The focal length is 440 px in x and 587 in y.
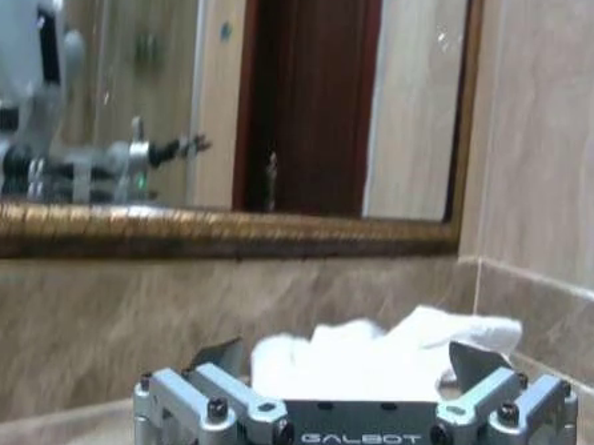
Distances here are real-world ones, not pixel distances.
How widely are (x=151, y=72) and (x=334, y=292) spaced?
2.096m

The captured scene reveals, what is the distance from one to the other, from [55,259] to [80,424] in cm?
13.9

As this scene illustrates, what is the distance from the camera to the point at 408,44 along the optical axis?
1.072 metres

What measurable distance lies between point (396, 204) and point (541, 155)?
0.357m

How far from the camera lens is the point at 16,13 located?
3.530 feet

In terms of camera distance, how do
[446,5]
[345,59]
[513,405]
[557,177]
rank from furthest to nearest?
[345,59] → [446,5] → [557,177] → [513,405]

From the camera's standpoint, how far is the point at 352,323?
2.319 ft

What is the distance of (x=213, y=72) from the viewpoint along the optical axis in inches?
74.12

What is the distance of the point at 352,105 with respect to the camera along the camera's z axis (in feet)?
4.327

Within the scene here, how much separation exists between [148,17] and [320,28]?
130.1cm

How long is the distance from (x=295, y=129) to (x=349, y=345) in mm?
1069

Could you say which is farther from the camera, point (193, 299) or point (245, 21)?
point (245, 21)

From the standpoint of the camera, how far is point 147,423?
0.162m

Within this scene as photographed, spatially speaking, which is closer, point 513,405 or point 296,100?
point 513,405

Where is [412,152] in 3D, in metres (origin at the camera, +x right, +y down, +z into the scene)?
(0.281, -0.128, 1.039)

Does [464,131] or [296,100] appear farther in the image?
[296,100]

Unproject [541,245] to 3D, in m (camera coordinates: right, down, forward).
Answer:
(0.458, 0.033, 0.784)

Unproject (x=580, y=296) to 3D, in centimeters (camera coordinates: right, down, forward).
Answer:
(48.6, 9.6, 71.5)

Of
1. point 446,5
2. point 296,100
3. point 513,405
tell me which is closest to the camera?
point 513,405

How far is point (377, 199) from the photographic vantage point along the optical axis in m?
1.120

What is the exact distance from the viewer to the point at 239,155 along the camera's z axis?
5.714 ft

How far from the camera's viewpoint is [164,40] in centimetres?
243.3

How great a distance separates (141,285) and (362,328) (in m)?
0.322
